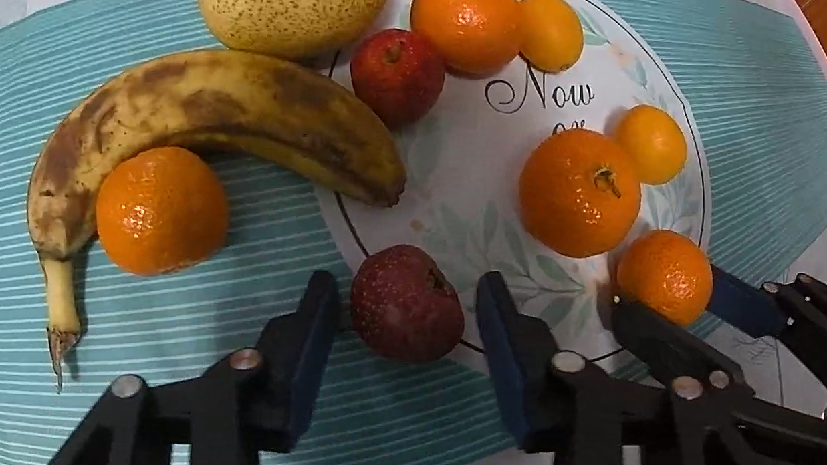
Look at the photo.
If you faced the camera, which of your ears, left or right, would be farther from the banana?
left
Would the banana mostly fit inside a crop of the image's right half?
no
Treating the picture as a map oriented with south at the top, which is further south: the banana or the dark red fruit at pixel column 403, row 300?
the banana
